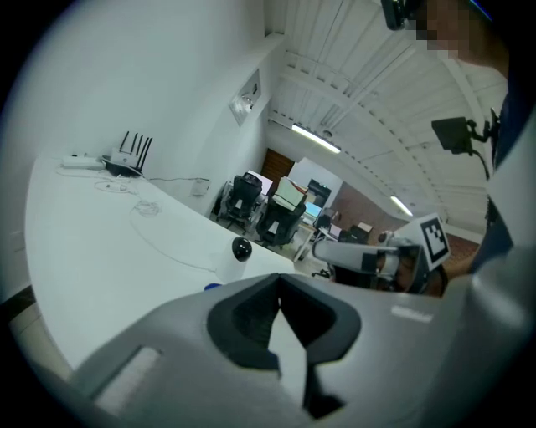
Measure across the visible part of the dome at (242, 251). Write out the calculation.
Real size ≈ 5.7 cm
Edge pixels: (242, 237), (242, 262)
Size in the image = 262 - 237 = 25 px
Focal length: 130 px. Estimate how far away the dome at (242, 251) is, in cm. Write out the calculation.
Distance = focal length · real size / size in the image = 130 · 5.7 / 25 = 29.6 cm
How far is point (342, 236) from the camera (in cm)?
184.6
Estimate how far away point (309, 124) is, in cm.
268.7
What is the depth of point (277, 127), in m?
3.250
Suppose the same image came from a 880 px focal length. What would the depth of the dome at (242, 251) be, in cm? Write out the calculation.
Distance = focal length · real size / size in the image = 880 · 5.7 / 25 = 200.6 cm
